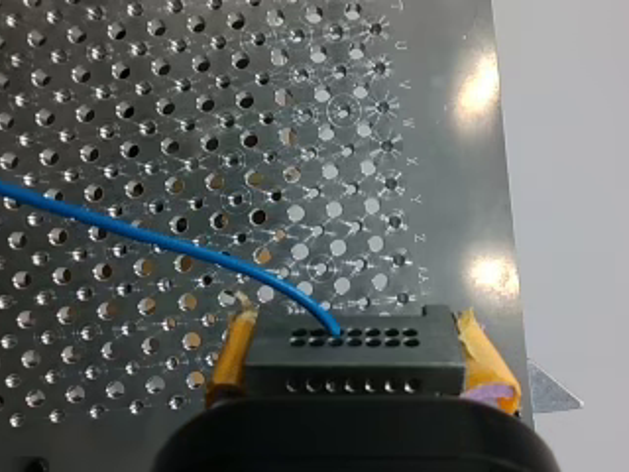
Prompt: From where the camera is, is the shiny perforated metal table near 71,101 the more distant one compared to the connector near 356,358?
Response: yep

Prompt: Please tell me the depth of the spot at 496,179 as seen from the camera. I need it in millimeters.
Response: 307 millimeters

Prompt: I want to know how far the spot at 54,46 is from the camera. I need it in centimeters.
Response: 30.8 centimeters

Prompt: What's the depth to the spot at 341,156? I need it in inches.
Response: 12.1 inches

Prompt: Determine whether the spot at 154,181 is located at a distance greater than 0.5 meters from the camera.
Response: nope

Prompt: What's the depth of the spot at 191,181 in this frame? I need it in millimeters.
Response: 306 millimeters

